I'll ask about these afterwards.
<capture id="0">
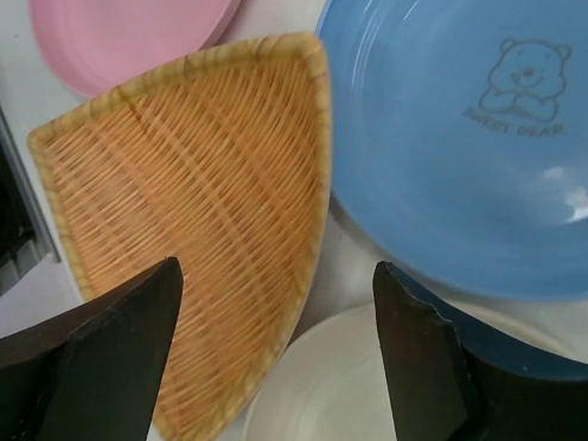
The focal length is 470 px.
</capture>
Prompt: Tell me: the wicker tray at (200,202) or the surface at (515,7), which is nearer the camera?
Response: I'd say the surface at (515,7).

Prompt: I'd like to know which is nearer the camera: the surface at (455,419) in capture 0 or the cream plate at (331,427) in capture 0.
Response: The surface at (455,419) in capture 0, by the look of it.

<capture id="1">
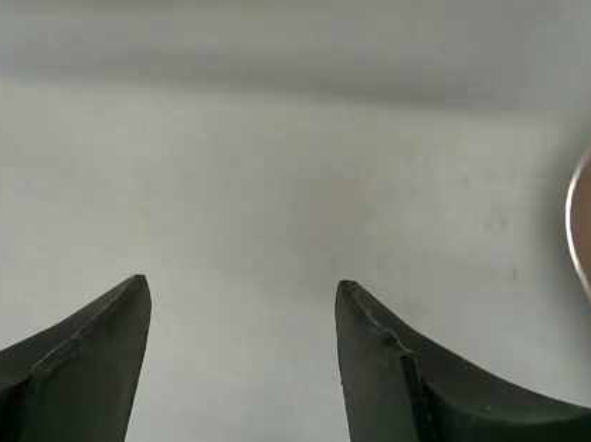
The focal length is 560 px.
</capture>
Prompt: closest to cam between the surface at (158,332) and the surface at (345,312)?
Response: I'd say the surface at (345,312).

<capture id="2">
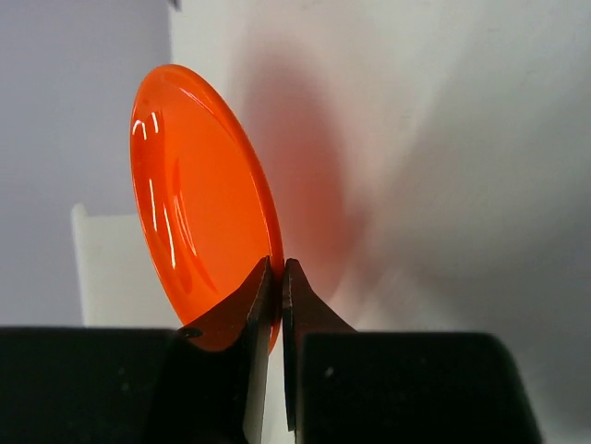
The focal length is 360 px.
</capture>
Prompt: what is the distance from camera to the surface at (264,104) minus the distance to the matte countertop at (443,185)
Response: 101 mm behind.

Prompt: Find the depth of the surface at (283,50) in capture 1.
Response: Looks like 270 mm.

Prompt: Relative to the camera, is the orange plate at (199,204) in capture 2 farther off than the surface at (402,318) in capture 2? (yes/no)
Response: Yes

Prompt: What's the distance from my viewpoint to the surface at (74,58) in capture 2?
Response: 358 mm.

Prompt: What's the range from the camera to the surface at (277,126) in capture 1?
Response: Its depth is about 269 mm.

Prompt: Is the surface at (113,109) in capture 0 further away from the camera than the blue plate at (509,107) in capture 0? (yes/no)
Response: Yes

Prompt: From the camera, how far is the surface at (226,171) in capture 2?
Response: The depth is 171 mm.

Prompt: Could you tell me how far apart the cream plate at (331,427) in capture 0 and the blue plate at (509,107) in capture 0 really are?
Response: Roughly 187 mm in a straight line.

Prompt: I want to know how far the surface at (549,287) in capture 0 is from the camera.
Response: 195 mm from the camera.

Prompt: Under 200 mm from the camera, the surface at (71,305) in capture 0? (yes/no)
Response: No

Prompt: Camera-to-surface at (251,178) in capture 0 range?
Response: Around 263 mm.

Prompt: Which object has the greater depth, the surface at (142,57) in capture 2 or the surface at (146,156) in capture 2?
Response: The surface at (142,57) in capture 2 sits farther back.

